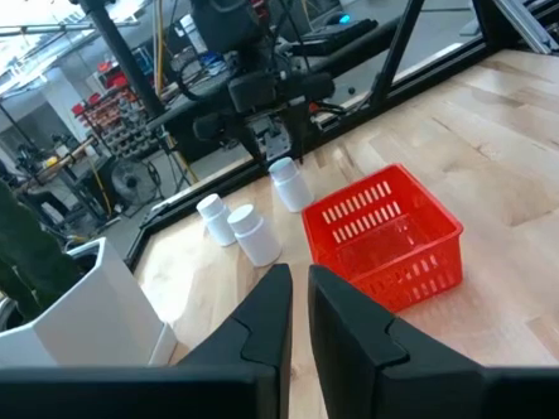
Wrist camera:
In the image, the red basket at pixel x=382, y=232 is, relative to the round cap at pixel x=246, y=218, on the right.
Which way the red basket at pixel x=382, y=232 moves to reach the bottle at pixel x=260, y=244, left or right in the image: left.
